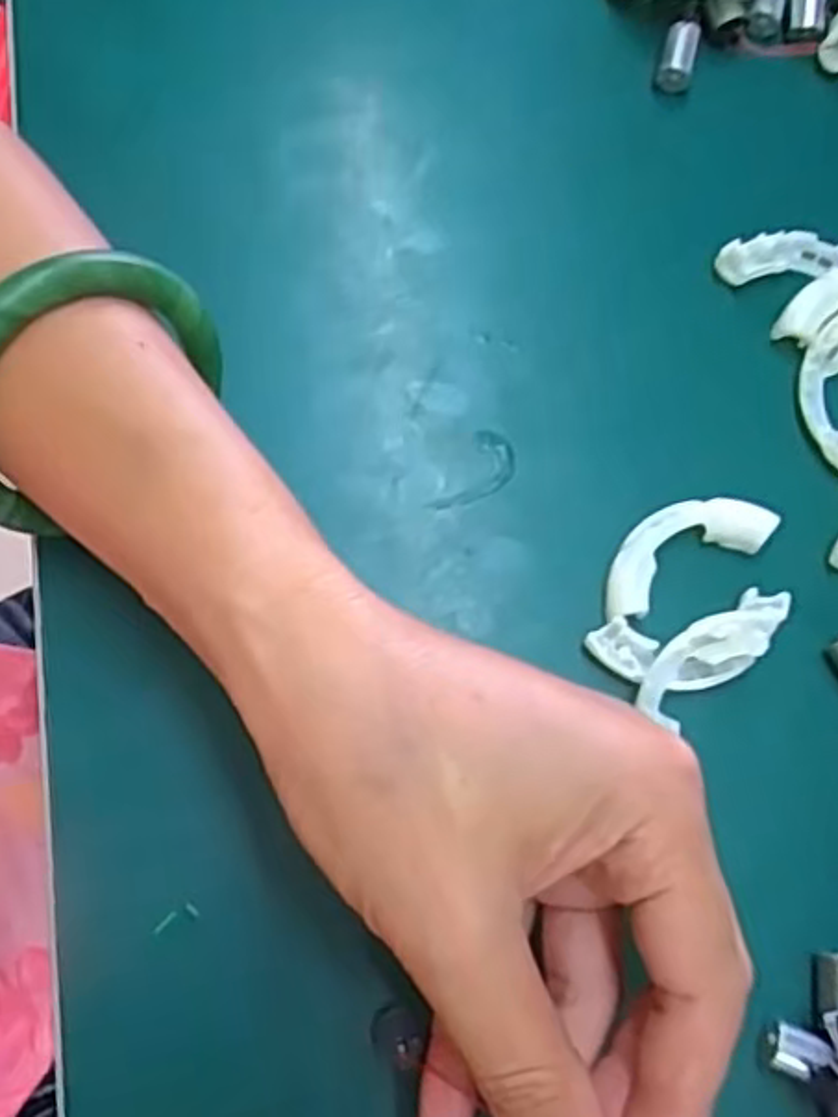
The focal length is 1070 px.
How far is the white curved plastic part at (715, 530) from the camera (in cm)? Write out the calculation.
Opposite edges: (604, 615), (779, 516)
Real size ≈ 5.8 cm
Size in the image = √((779 - 604)² + (615 - 516)²) = 201 px
Depth = focal length × real size / size in the image = 1070 × 5.8 / 201 = 30.9 cm
